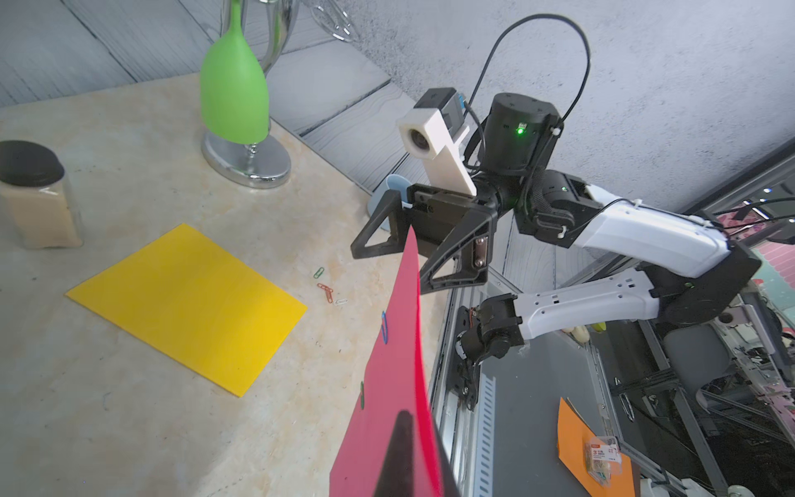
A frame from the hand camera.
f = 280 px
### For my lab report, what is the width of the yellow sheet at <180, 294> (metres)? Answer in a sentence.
From the image, the width of the yellow sheet at <180, 294> is estimated at 0.148 m.

